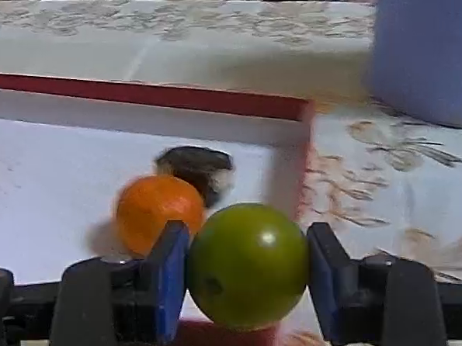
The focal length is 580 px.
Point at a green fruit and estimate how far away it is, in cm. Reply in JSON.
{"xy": [248, 257], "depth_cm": 12.1}
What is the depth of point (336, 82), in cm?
46.9
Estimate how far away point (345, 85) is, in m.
0.460
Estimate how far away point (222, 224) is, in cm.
12.7
